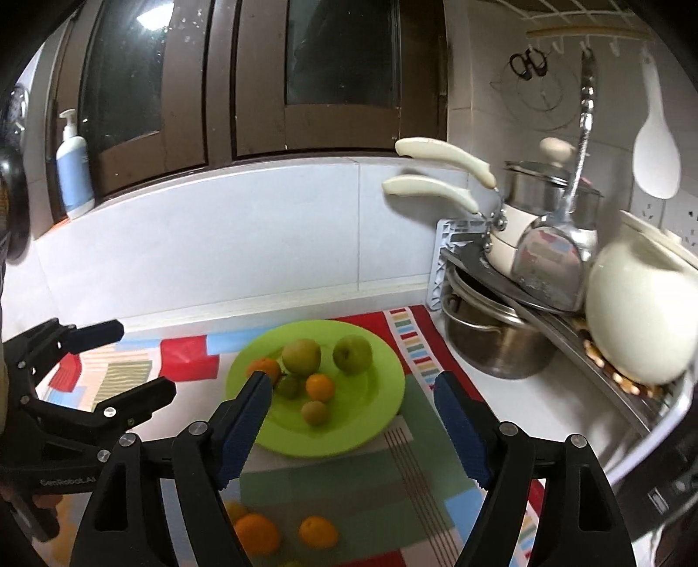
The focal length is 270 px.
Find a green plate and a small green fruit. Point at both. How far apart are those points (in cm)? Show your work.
Green plate: at (367, 400), depth ≈ 29.7 cm
Small green fruit: at (352, 355), depth ≈ 31.1 cm
Gap in the image plane ≈ 5.5 cm
Depth gap = 31.1 − 29.7 = 1.4 cm
Total distance = √(gap in the image plane² + depth gap²) = √(5.5² + 1.4²) = 5.7 cm
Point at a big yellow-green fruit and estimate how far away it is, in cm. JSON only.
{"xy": [299, 355], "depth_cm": 31.0}
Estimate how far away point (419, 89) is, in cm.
34.2
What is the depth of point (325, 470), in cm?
22.7
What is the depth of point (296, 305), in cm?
40.3
